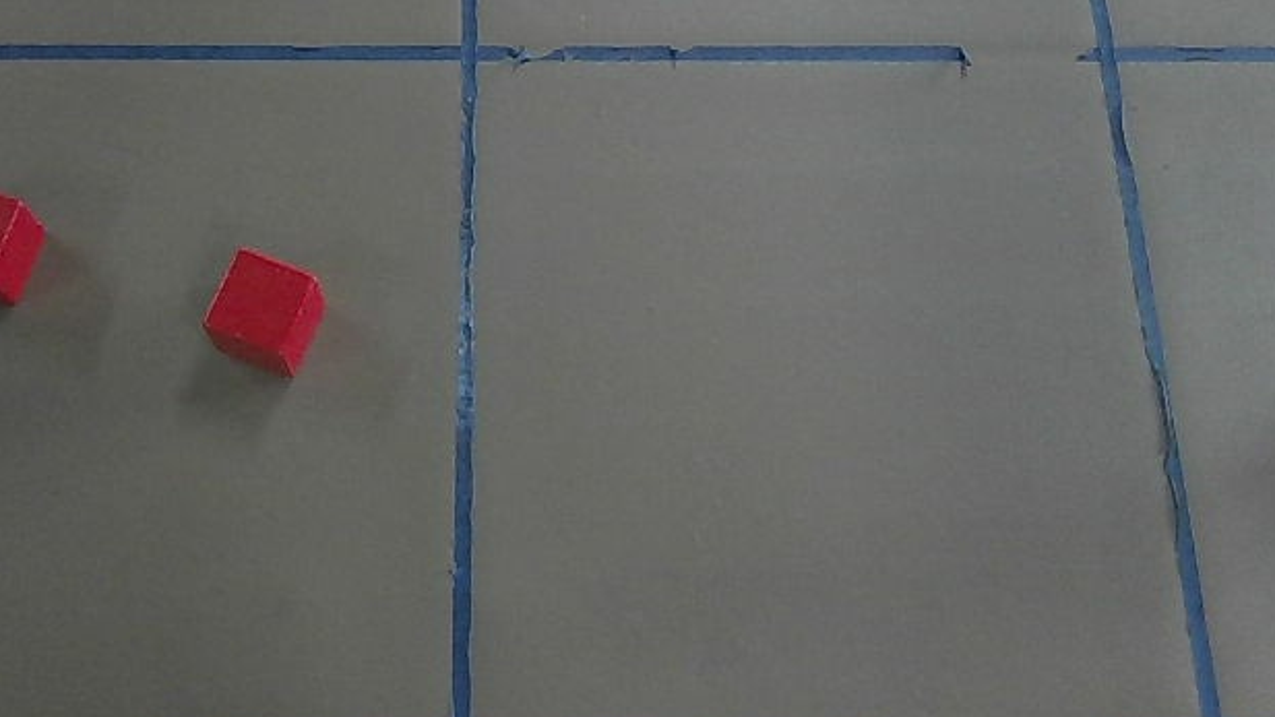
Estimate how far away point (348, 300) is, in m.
0.844
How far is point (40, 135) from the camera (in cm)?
87.7
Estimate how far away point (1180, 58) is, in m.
0.898
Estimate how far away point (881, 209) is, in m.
0.863
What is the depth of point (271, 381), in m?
0.823
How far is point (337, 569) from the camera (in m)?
0.785
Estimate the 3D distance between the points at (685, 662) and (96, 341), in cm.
37.4
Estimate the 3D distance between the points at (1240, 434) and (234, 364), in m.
0.573
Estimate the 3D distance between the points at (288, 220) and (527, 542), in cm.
23.6
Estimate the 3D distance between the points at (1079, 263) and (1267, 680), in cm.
24.5
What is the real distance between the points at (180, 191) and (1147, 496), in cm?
57.9
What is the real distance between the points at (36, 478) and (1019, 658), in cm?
54.3
